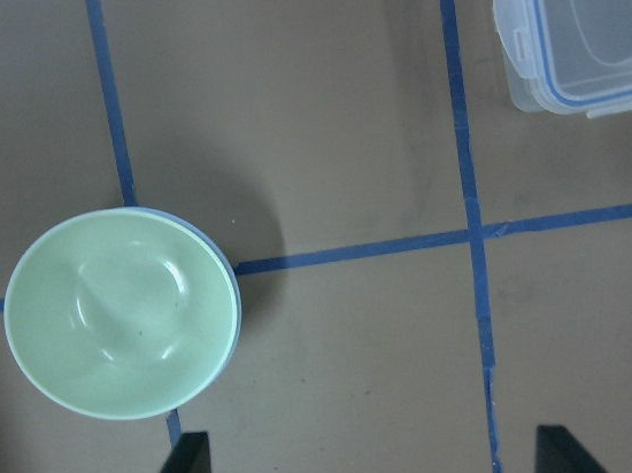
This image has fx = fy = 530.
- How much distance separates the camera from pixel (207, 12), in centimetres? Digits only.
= 37.8
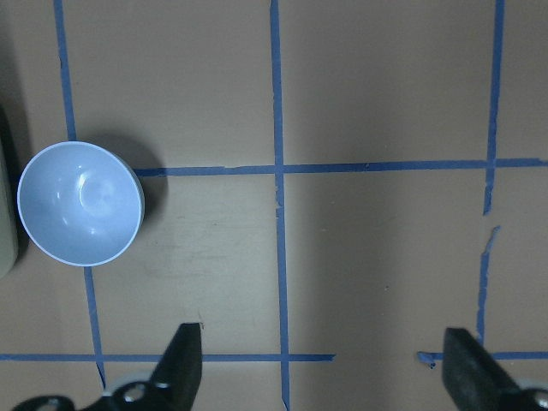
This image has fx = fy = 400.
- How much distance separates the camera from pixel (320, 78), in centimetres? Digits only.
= 44.3
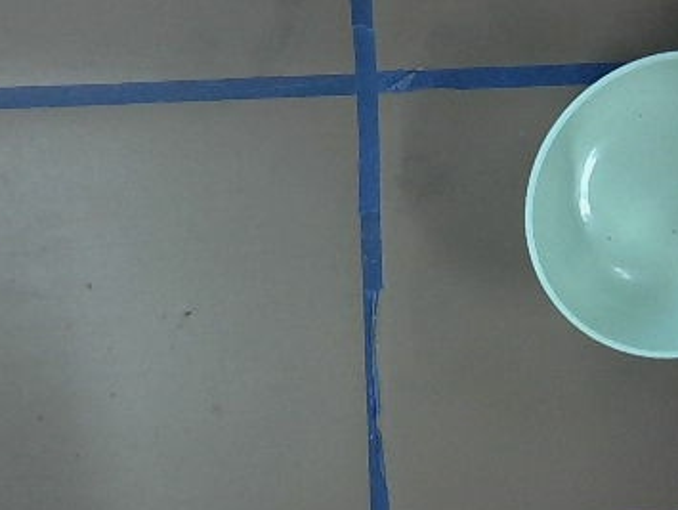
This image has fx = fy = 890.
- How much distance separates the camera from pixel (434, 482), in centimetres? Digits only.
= 46.9
